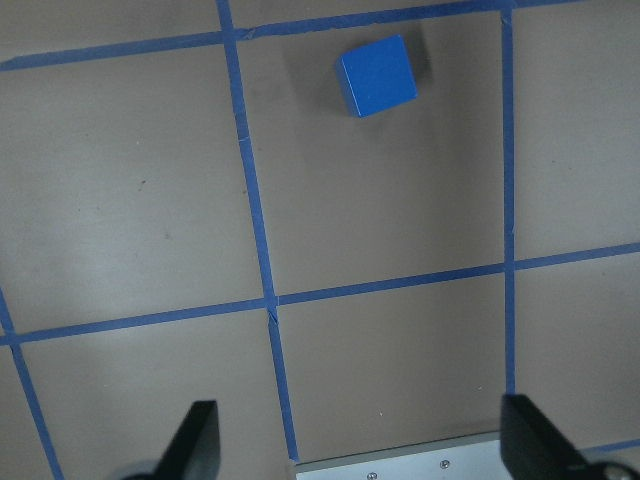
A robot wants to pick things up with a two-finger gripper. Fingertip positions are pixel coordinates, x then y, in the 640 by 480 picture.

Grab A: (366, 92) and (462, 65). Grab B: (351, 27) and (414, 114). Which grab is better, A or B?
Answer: B

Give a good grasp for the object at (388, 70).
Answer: [[332, 93], [413, 64]]

